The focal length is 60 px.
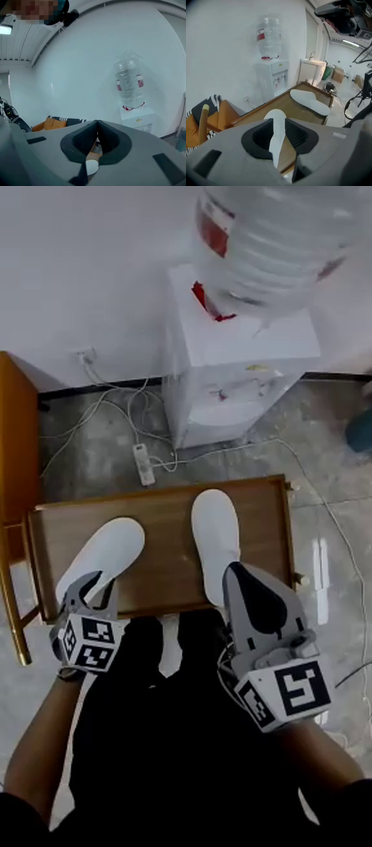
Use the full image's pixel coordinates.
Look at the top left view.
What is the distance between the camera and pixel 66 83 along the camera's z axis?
104.2 cm

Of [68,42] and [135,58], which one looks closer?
[135,58]

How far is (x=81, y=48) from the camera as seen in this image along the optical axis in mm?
801

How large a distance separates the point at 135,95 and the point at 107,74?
1.403 feet

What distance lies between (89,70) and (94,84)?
211 millimetres

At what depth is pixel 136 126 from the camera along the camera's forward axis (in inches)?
15.03

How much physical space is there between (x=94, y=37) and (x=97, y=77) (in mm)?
632

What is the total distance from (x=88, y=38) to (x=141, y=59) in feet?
2.704

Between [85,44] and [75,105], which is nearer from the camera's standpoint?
[85,44]

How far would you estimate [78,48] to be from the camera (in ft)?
2.703

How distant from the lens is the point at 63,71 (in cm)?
103.1

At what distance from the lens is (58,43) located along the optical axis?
3.376ft

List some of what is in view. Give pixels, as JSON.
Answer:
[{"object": "lamp", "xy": [4, 29]}]

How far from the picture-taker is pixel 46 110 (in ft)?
5.290

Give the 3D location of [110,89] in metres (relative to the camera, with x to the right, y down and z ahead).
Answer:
(0.227, -0.039, 0.722)

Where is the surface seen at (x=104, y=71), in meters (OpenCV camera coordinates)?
(0.144, -0.272, 0.721)

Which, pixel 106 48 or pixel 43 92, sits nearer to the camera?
pixel 106 48

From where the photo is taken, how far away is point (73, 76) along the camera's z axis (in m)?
0.945
